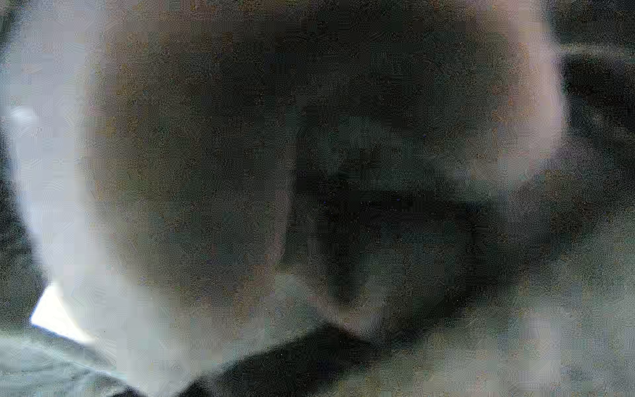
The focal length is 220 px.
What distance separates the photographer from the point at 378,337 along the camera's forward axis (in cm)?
4.4

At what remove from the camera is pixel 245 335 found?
47 millimetres

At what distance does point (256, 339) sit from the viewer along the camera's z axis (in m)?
0.047

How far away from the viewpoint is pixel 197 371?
1.94 inches

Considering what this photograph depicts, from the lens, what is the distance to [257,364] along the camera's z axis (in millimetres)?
49

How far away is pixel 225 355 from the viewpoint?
4.8 cm

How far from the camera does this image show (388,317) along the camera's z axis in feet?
0.136

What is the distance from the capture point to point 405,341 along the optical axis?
0.042 m

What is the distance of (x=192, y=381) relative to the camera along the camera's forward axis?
0.052 meters

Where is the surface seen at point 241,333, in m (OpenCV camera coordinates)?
(-0.017, 0.028, 0.047)

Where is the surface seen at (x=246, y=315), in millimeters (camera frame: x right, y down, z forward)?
(-16, 24, 47)

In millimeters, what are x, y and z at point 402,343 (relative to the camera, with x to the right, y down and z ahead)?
(16, 27, 42)
